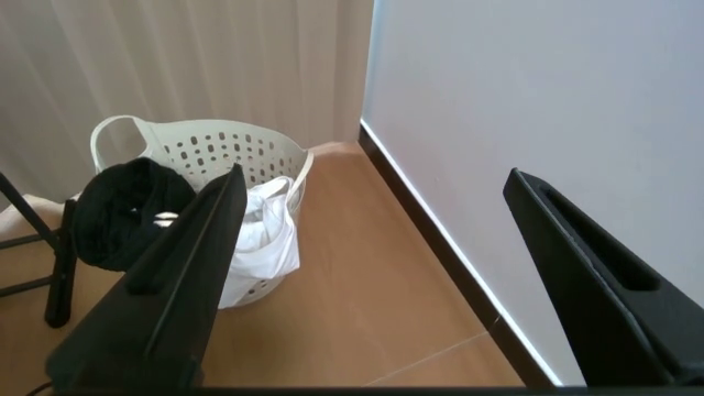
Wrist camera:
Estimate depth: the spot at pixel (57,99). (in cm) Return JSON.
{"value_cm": 90.2}
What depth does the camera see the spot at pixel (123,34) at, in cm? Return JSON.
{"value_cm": 85.6}
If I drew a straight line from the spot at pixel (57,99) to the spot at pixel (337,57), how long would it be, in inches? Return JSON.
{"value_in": 29.8}
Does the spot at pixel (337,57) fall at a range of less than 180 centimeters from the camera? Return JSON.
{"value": true}
